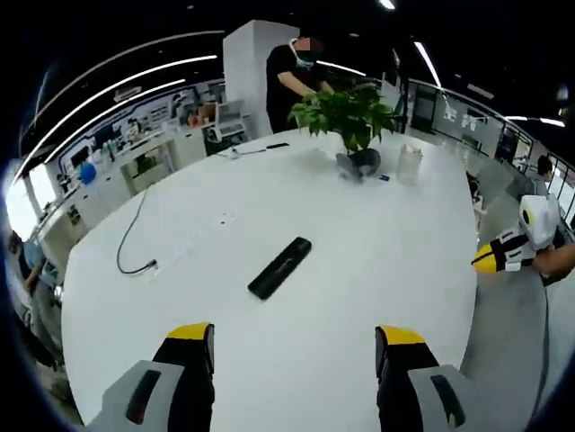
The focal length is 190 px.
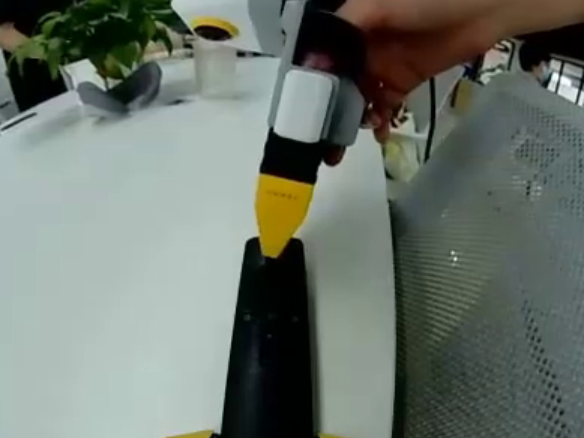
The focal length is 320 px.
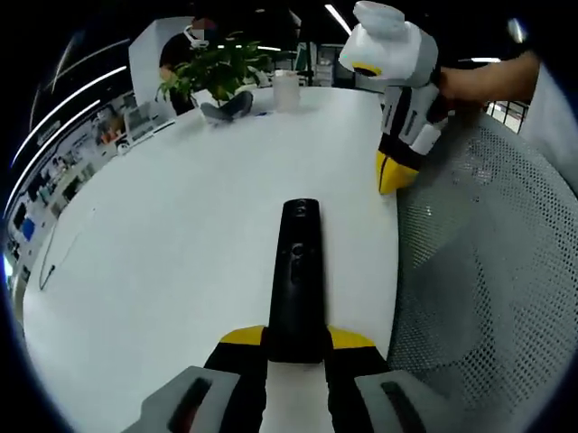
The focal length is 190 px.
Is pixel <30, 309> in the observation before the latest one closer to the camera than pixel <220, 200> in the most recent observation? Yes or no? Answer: Yes.
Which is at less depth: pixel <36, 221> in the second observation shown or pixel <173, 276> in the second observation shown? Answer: Pixel <173, 276> in the second observation shown.
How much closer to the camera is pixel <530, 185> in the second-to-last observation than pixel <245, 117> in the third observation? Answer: 36.0 cm.
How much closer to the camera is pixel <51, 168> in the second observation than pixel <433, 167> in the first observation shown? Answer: 39.5 cm.
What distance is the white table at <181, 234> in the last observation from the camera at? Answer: 19.0 cm.
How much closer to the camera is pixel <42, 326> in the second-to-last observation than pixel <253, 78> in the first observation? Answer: 187.4 cm.
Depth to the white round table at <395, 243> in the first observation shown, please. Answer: 38.0 cm.
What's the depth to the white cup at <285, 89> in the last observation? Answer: 44.7 cm.
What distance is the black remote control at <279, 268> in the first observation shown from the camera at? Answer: 33.2 cm.
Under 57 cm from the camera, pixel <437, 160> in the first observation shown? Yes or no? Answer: No.
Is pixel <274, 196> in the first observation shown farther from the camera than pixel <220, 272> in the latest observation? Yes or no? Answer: Yes.
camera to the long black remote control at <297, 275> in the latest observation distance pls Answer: 12.8 cm.
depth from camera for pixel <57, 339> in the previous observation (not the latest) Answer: 13.8 cm.
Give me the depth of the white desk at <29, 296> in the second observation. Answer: 16.0 cm.
